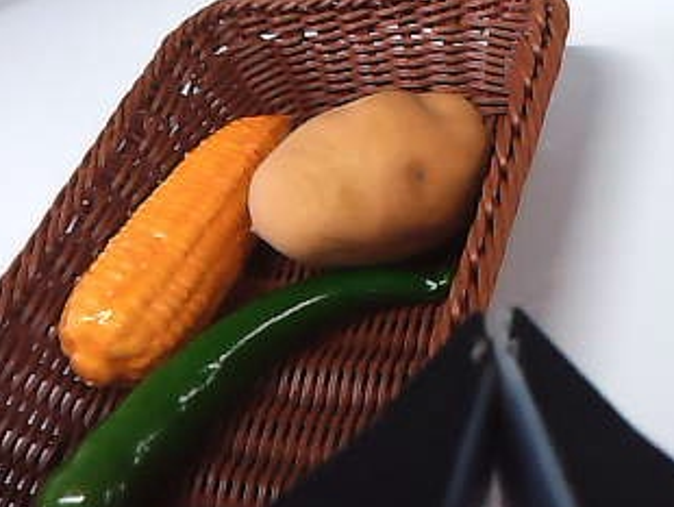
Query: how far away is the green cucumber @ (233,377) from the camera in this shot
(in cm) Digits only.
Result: 36.5
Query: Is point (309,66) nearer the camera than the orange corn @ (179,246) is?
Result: No.
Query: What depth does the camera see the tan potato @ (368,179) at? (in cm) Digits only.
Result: 34.7
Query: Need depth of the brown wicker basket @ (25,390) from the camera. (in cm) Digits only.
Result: 39.3
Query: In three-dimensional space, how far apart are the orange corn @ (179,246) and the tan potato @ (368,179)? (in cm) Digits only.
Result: 8.1
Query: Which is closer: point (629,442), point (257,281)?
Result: point (629,442)
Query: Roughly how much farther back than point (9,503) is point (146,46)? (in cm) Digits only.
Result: 21.9
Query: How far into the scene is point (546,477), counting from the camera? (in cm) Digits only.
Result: 9.0
